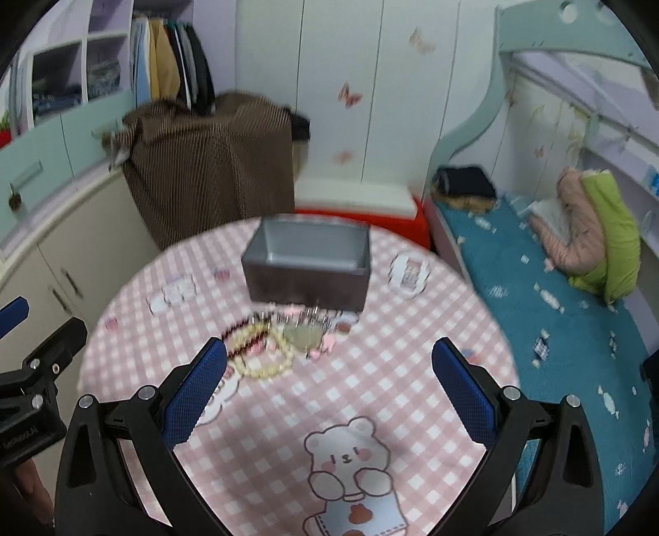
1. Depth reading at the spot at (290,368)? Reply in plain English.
Maybe 0.245 m.
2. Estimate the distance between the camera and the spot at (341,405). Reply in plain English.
Roughly 0.216 m from the viewpoint.
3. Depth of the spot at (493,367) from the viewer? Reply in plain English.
Looks like 0.239 m.
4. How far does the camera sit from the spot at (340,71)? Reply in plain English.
About 1.004 m.
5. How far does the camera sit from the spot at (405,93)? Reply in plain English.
Roughly 1.042 m from the viewpoint.
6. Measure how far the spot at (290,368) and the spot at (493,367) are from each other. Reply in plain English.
Estimated: 0.235 m.
